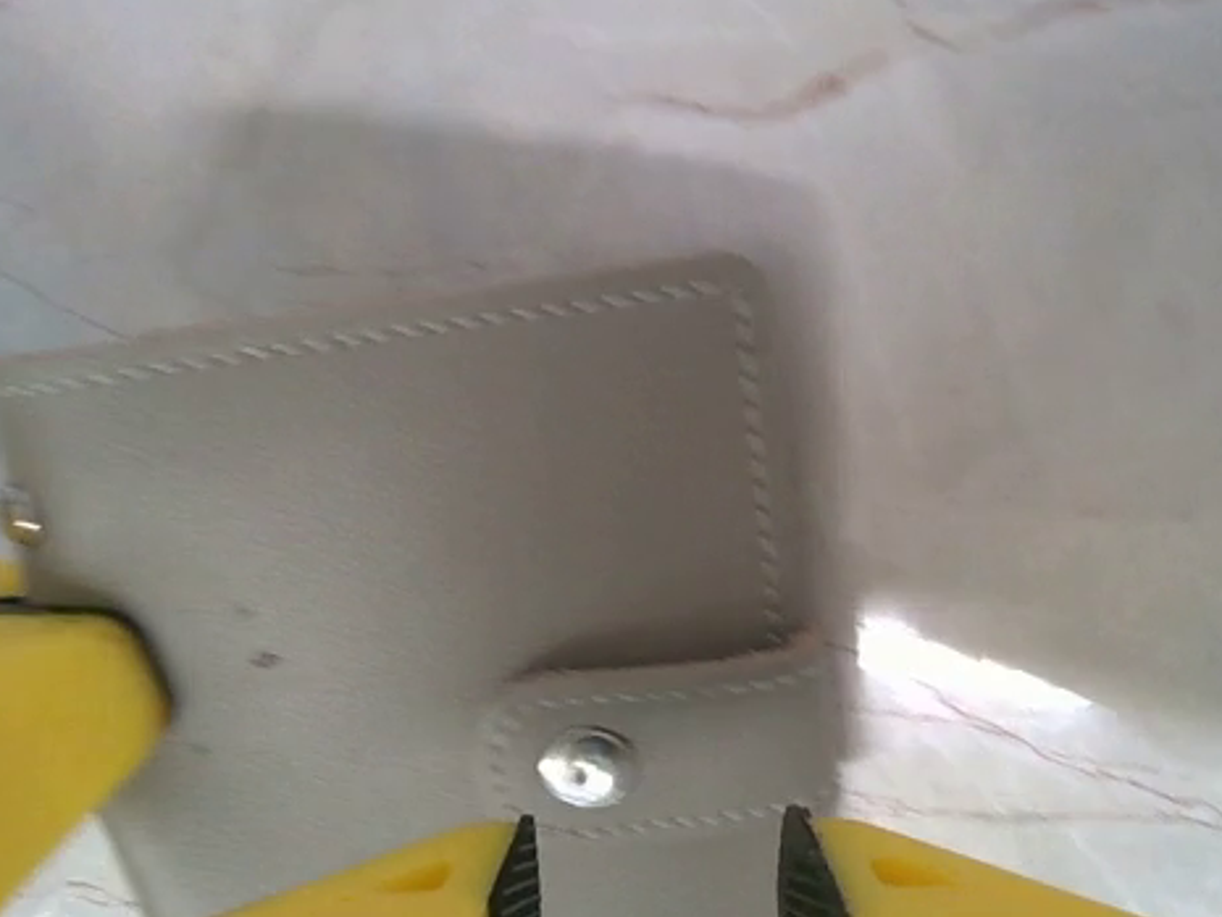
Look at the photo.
- Using the camera axes x right, y down, z forward, what are the x, y, z coordinates of the wallet in cm?
= [-1.9, 0.8, 11.0]
- What is the 3D position of the metal stud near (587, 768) relative to the camera, given as x, y, z in cm with axes x right, y down, z forward?
= [-0.6, 3.1, 11.2]
